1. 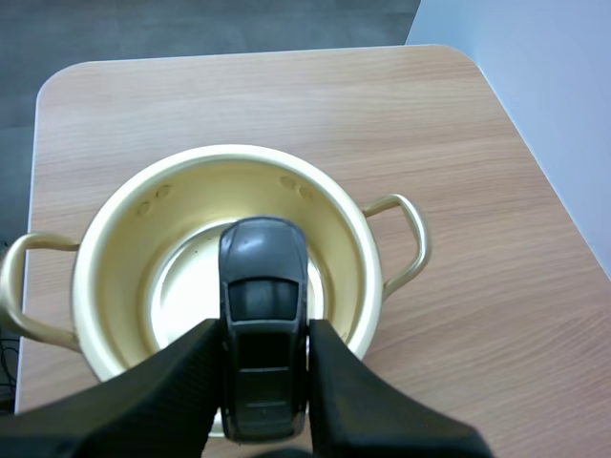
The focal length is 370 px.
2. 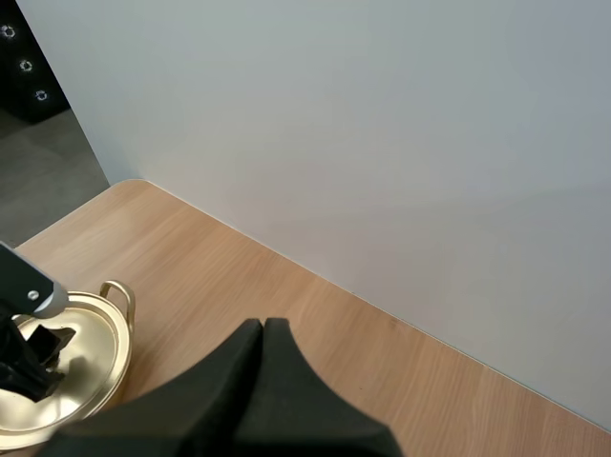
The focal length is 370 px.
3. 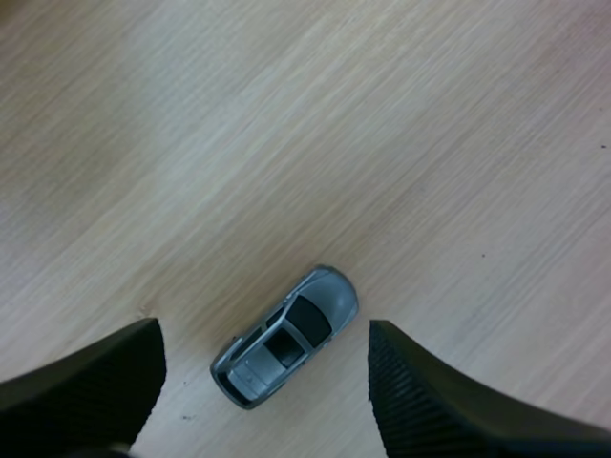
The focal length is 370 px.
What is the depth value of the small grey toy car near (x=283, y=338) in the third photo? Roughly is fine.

14 cm

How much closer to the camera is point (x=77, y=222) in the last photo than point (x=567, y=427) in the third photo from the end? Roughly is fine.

10 cm

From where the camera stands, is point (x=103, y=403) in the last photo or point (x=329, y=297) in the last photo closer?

Point (x=103, y=403) in the last photo

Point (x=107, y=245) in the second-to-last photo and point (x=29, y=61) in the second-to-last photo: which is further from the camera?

Point (x=29, y=61) in the second-to-last photo

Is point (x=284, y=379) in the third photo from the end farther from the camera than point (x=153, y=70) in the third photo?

No

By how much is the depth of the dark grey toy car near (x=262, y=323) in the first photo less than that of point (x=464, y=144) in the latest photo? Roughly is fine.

7 cm

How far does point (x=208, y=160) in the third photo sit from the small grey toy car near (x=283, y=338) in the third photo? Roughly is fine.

8 cm

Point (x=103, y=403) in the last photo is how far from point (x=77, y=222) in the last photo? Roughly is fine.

10 cm

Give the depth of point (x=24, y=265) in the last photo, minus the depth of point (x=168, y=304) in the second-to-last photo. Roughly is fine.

-38 cm

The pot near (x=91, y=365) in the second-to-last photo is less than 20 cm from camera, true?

No

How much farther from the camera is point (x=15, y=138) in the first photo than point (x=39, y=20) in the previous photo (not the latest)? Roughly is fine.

58 cm

